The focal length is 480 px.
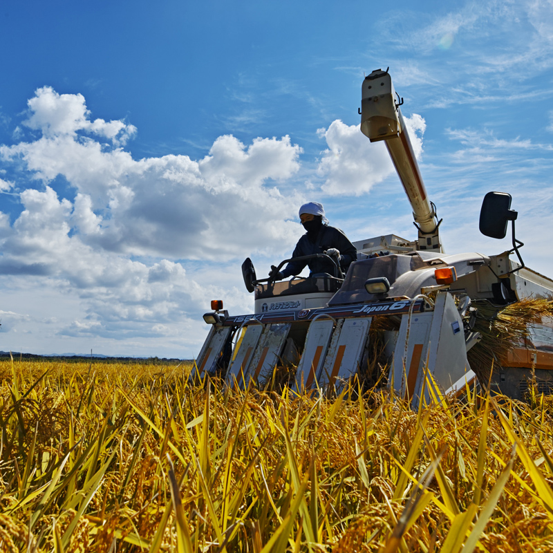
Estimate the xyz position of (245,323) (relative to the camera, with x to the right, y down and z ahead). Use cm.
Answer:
(-35, 52, 541)

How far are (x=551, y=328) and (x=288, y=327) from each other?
327cm

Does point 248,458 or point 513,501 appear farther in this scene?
point 248,458

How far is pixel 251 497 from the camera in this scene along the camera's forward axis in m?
1.47

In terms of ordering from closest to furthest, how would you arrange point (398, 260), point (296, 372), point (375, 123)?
point (296, 372), point (398, 260), point (375, 123)

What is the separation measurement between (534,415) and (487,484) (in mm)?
1324

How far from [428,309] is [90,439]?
310 cm

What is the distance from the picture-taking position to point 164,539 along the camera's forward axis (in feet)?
3.29

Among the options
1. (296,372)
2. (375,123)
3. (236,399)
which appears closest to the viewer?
(236,399)

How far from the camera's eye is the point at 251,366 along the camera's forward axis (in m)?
4.92

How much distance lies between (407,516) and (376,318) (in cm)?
409

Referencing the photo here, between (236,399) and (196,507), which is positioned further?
(236,399)

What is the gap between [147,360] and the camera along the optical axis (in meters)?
15.8

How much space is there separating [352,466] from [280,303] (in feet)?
14.1

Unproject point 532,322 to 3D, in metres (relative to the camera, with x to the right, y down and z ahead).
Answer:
(2.83, 0.51, 5.32)

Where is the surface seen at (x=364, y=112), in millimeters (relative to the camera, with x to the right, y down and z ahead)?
(1148, -2139, 6277)

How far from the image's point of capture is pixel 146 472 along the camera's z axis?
1380mm

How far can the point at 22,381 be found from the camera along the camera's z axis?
346 centimetres

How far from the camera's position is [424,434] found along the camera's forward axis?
1302mm

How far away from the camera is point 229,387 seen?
98.7 inches

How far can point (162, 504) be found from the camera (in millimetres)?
1315

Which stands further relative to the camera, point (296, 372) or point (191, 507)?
point (296, 372)

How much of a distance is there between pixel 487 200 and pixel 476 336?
142 centimetres
